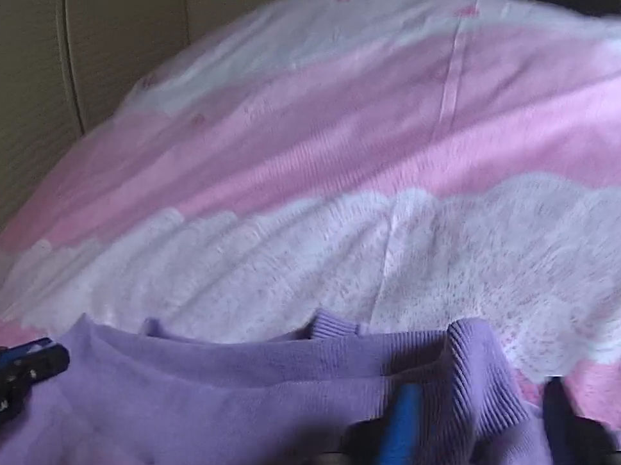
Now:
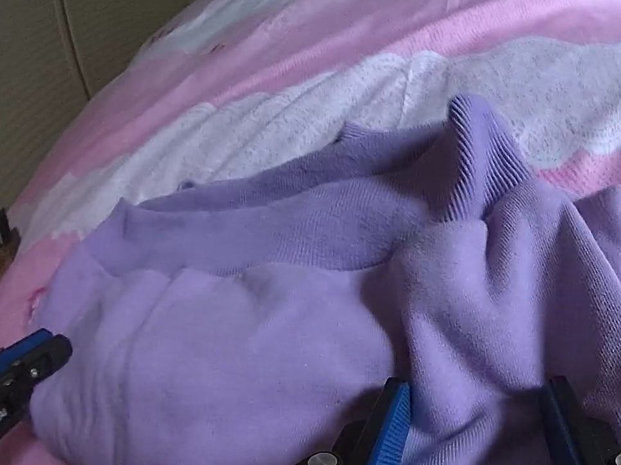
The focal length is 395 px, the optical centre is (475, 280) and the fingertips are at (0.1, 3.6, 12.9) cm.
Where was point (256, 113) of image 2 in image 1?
[223, 243]
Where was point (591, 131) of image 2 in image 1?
[598, 332]
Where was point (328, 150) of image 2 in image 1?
[297, 344]
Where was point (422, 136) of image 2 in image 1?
[407, 347]
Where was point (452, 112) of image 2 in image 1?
[450, 340]
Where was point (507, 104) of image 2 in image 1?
[504, 287]
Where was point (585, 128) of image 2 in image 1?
[592, 327]
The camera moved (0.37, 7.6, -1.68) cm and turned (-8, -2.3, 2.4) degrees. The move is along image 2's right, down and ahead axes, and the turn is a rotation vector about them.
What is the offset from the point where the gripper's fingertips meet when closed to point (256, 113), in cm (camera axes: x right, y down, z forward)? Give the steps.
In image 1: (223, 243)
Lens distortion: too large to triangulate
Depth by eye ≈ 24.5 cm
Right of the camera ≈ -16.6 cm
Down from the camera ≈ -12.7 cm
Offset = (right, down, depth) - fingertips = (-16.6, -12.7, 24.5) - (0.1, 3.6, 12.9) = (-16.7, -16.3, 11.6) cm
Between the fingers? no
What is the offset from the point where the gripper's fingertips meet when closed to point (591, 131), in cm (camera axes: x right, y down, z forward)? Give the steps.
In image 1: (598, 332)
Lens distortion: too large to triangulate
Depth by eye ≈ 19.1 cm
Right of the camera ≈ 6.1 cm
Down from the camera ≈ -7.9 cm
Offset = (right, down, depth) - fingertips = (6.1, -7.9, 19.1) - (0.1, 3.6, 12.9) = (6.0, -11.5, 6.2) cm
Between the fingers? no
